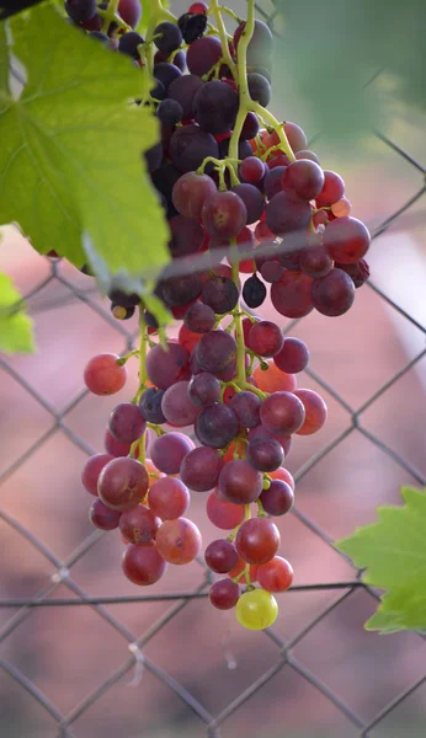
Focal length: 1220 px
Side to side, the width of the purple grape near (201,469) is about 15 mm.
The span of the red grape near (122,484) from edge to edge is 17 mm.
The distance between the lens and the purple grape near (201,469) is 398 mm.
